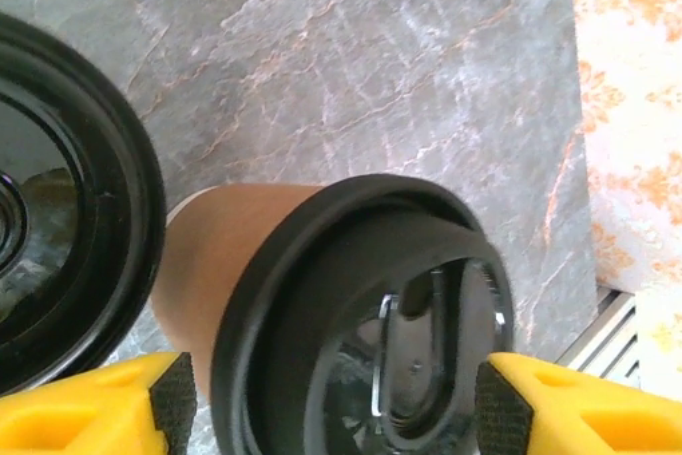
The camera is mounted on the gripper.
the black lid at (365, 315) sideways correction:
right 0.6 cm
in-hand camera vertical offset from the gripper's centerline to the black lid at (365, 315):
up 0.1 cm
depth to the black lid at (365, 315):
10.7 cm
